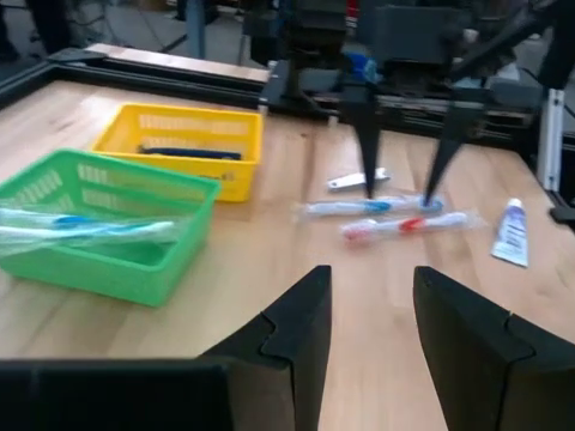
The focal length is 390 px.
> If the toothpaste tube at (510, 244) stays put, must the gripper move to the right to align with it? (yes/no)
Yes
> Relative to the toothpaste tube at (510, 244), how far left/right, up/down and forward/back is the green basket at (88, 184), using the camera's directions?
Left: 41.7 cm, up: 5.9 cm and back: 6.8 cm
